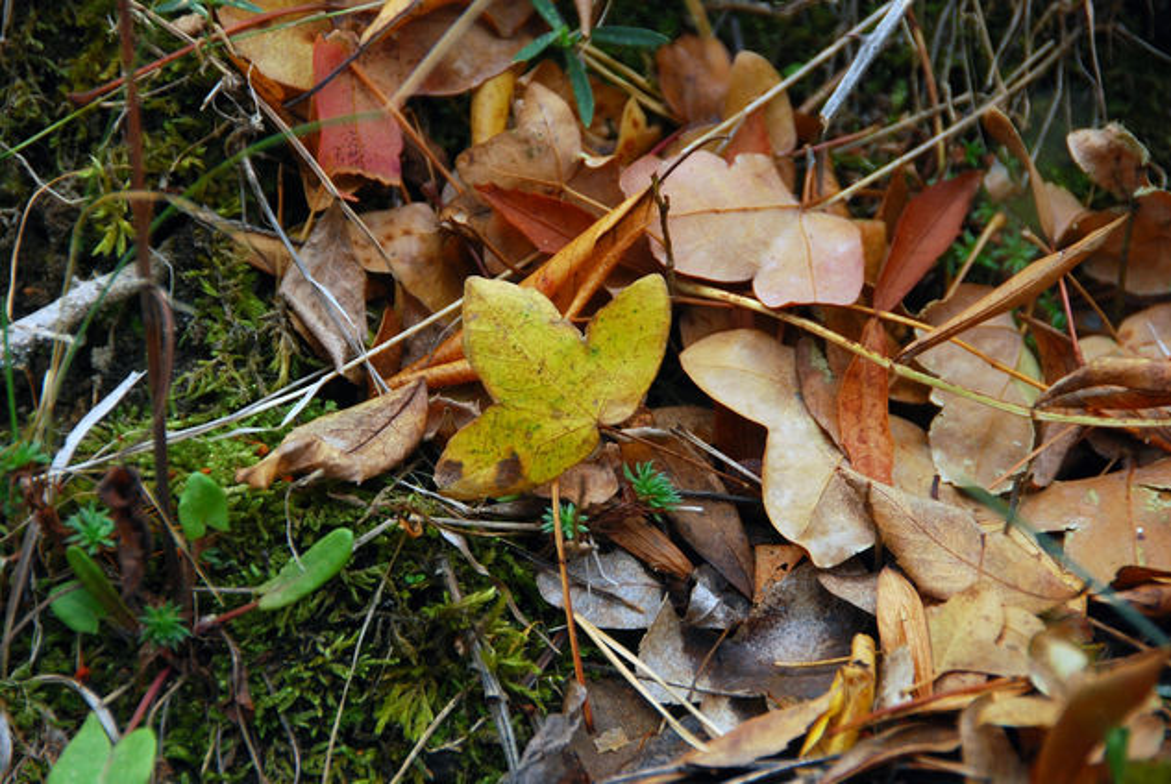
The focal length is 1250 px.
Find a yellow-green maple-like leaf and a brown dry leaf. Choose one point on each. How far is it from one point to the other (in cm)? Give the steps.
Yellow-green maple-like leaf: pixel (548, 381), depth ≈ 20.2 cm
Brown dry leaf: pixel (788, 442), depth ≈ 21.2 cm
Difference across the image ≈ 4.2 cm
Depth difference = 21.2 − 20.2 = 1.0 cm
Straight-line distance = √(difference across the image² + depth difference²) = √(4.2² + 1.0²) = 4.3 cm
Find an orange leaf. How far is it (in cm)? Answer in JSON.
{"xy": [350, 121], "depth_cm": 21.2}
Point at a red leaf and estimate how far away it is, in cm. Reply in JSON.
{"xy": [868, 409], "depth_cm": 21.8}
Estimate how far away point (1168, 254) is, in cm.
24.2
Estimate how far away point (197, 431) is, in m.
0.204
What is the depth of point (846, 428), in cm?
21.5
